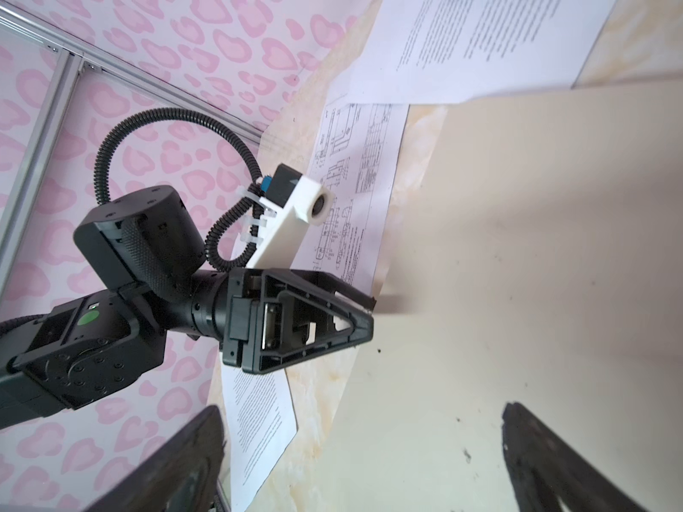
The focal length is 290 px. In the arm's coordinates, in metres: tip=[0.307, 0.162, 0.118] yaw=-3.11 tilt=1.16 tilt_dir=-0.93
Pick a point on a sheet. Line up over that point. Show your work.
Sheet: at (445, 50)
Spot straight below the gripper: (511, 405)
Offset right in the image ≈ -0.004 m
Offset up in the image ≈ 0.271 m
Image right, in the arm's axes = (cos(yaw), sin(yaw)) = (cos(-3.11), sin(-3.11)) = (-1.000, -0.032)
Image up, in the arm's axes = (-sin(yaw), cos(yaw)) = (0.032, -1.000)
Move = offset right × image right + offset up × image up = -0.004 × (-1.000, -0.032) + 0.271 × (0.032, -1.000) = (0.013, -0.271) m
Target = tip + move = (0.307, 0.162) + (0.013, -0.271) = (0.320, -0.109) m
Length of the move = √(0.013² + (-0.271)²) = 0.271 m
Lined up already (within 0.02 m)? 0.271 ≥ 0.02, so no
